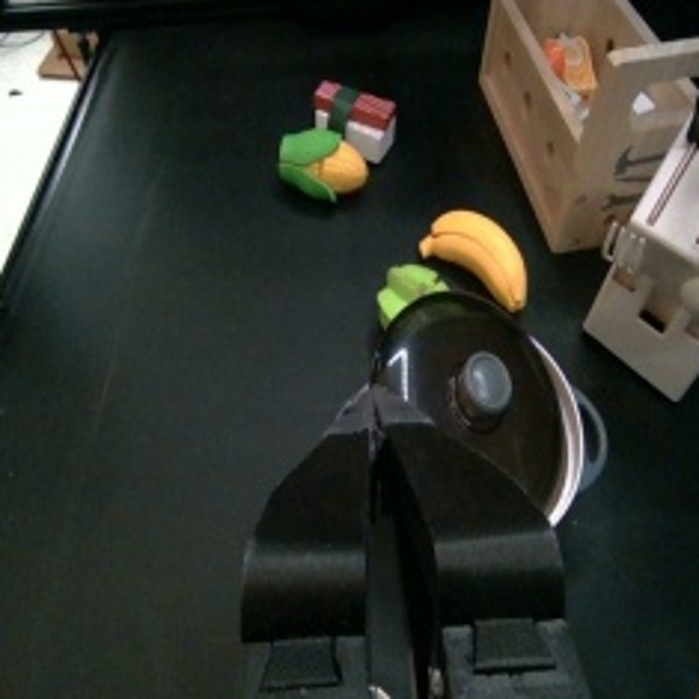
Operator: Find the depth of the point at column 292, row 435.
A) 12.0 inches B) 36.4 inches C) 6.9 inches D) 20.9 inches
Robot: A
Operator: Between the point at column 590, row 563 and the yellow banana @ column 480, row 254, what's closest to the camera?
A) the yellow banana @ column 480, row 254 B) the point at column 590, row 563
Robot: B
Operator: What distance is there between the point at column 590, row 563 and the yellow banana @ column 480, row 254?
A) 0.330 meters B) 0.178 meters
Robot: B
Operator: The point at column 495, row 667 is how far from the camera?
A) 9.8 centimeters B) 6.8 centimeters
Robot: B
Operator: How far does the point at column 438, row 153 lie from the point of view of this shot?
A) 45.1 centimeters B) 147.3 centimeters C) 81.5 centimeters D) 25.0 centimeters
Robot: A
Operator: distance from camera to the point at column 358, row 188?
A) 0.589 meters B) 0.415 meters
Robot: B
